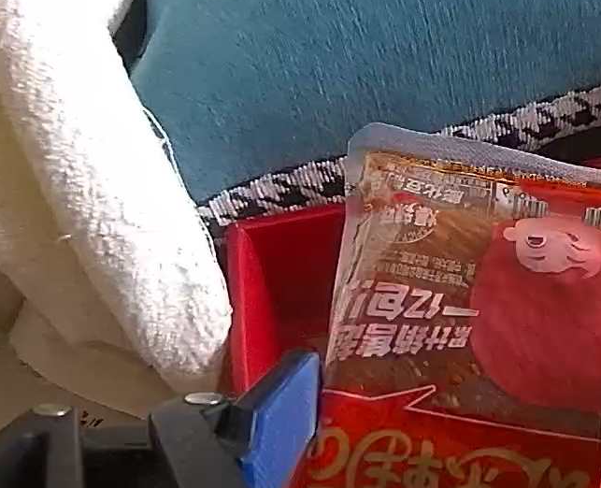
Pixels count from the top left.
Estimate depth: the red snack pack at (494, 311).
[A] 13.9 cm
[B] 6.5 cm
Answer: [A] 13.9 cm
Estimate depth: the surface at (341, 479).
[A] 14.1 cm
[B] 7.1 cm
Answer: [A] 14.1 cm
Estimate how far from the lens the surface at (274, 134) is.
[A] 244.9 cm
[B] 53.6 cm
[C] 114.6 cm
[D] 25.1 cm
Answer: [D] 25.1 cm
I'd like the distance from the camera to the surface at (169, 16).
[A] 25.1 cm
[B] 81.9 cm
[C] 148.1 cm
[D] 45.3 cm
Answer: [A] 25.1 cm
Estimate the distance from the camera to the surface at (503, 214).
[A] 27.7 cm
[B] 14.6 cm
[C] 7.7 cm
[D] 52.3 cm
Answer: [B] 14.6 cm
